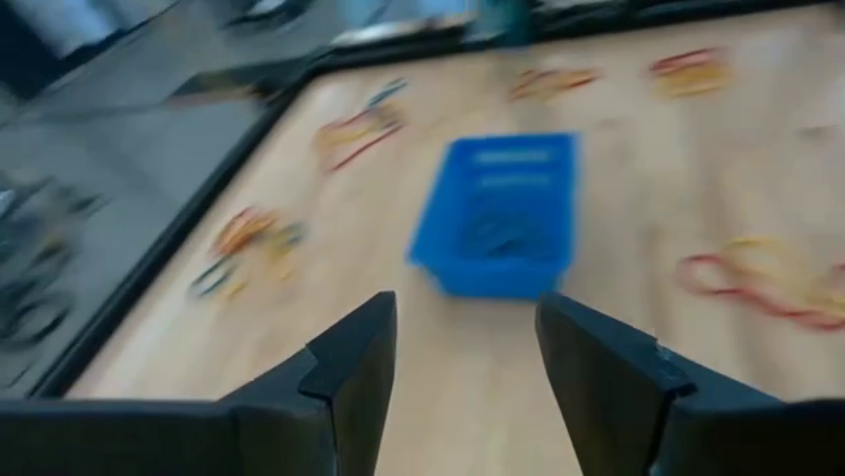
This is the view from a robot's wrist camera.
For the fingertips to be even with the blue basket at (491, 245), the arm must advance 0.257 metres.
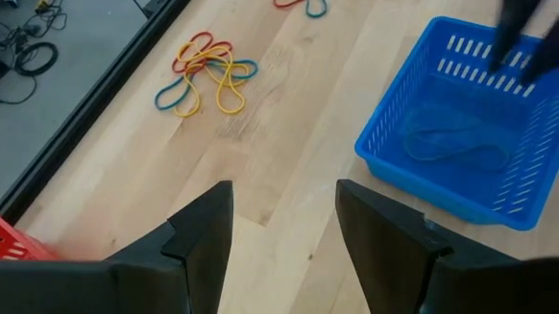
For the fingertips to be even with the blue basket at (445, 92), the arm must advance 0.192 metres.
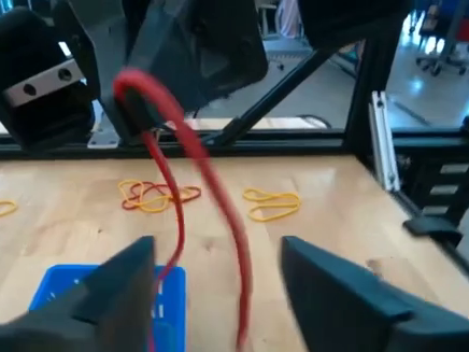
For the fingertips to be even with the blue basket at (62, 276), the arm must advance 0.148 metres.
